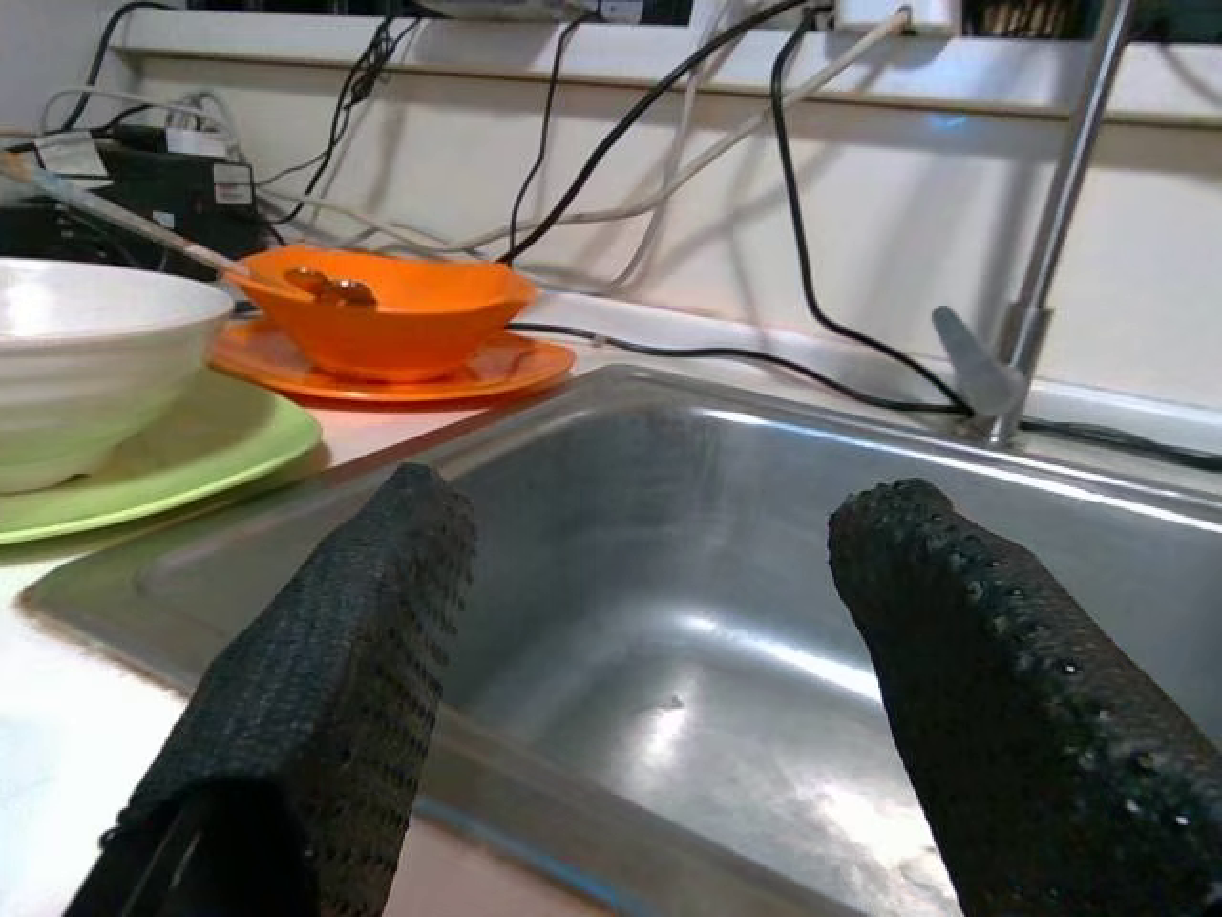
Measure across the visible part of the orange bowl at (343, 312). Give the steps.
Actual span ≈ 13.2 cm
Edge pixels: (256, 304), (501, 328)
Apparent span = sqrt((501 - 256)^2 + (328 - 304)^2) = 246 px
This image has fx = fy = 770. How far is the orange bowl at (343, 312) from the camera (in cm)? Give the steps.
Distance from the camera = focal length * actual span / apparent span = 770 * 13.2 / 246 = 41.3 cm
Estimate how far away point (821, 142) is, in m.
0.541
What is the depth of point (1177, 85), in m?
0.427
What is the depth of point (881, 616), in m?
0.092
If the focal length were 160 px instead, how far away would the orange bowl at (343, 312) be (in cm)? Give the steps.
Distance from the camera = focal length * actual span / apparent span = 160 * 13.2 / 246 = 8.6 cm
